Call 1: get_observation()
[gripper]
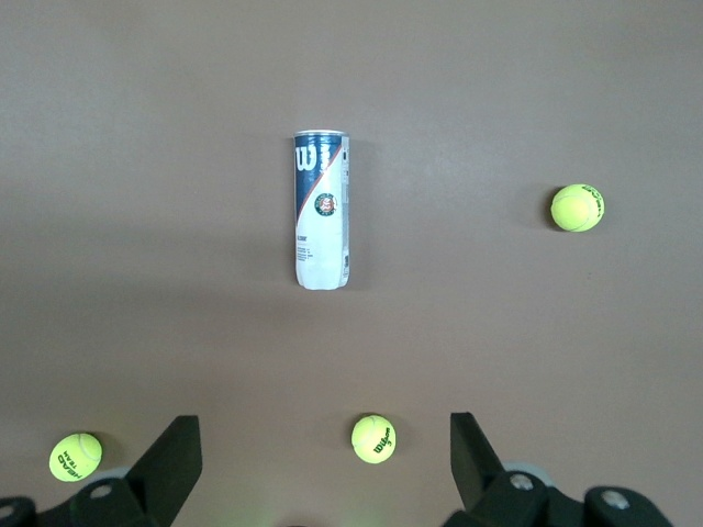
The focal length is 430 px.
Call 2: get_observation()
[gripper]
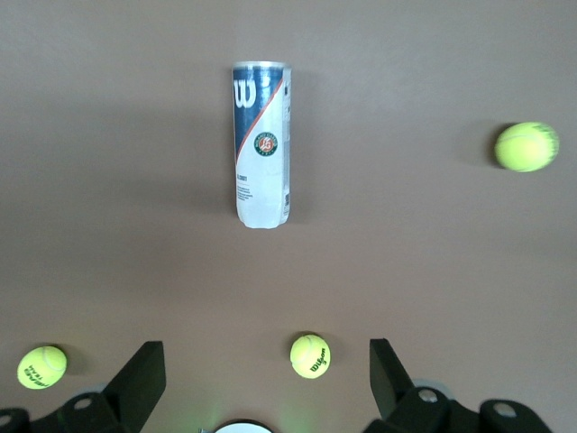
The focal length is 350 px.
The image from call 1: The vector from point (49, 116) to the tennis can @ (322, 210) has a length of 41.7 cm.
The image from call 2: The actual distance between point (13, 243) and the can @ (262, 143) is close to 44.7 cm.
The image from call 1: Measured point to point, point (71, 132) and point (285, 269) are 36.2 cm apart.
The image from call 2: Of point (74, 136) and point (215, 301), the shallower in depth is point (74, 136).
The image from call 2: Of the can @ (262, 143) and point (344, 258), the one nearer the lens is the can @ (262, 143).
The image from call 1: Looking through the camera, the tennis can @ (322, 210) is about 55.6 cm away.
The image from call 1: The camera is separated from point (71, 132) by 60.2 cm.
